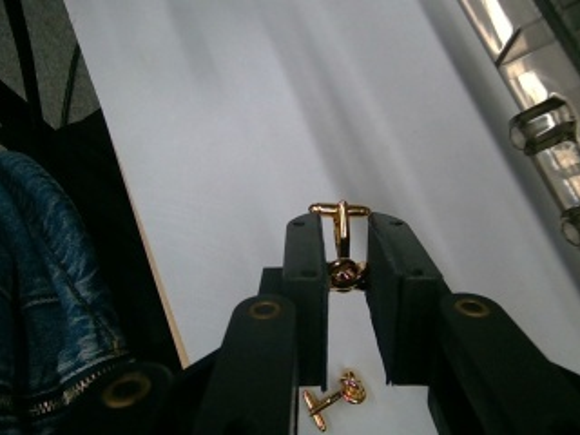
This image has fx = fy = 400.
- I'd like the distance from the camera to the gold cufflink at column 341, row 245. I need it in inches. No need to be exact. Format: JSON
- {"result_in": 4}
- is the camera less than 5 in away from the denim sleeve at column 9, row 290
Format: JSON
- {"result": false}
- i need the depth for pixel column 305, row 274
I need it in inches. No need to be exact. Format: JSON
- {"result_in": 3}
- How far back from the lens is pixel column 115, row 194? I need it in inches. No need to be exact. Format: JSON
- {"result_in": 11}
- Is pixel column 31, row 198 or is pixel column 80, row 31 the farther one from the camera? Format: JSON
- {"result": "pixel column 31, row 198"}
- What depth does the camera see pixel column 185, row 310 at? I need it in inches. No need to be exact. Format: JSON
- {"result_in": 7}
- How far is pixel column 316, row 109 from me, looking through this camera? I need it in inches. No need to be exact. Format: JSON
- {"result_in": 7}
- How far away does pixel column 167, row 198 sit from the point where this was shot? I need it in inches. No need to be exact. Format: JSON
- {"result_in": 7}
